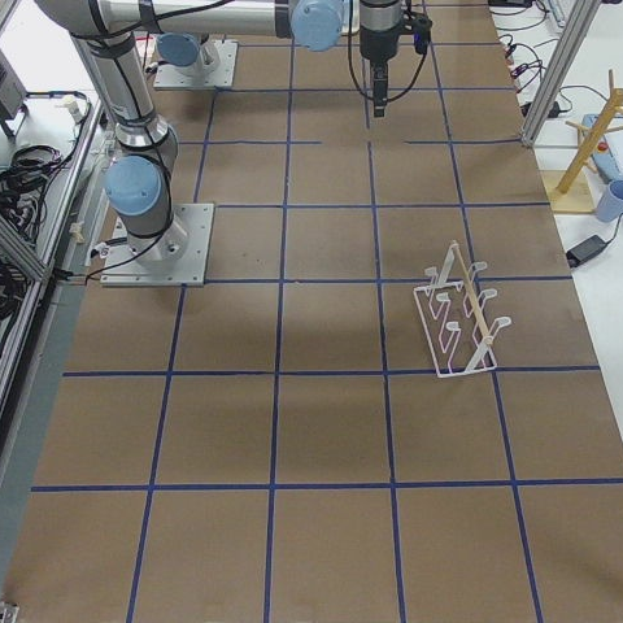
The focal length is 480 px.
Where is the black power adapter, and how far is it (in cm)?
(584, 251), 128.4 cm
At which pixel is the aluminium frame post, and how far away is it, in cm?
(579, 26), 110.1 cm
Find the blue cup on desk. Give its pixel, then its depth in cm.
(619, 194), 130.6 cm
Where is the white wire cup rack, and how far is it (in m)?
(452, 303), 1.145 m
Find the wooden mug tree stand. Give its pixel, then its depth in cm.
(570, 188), 139.1 cm
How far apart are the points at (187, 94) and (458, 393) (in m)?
1.242
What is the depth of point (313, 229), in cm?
126.3
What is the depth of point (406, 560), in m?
0.882
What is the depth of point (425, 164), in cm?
137.2
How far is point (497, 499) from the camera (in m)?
0.930
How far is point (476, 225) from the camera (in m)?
1.261
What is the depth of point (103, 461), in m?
0.973
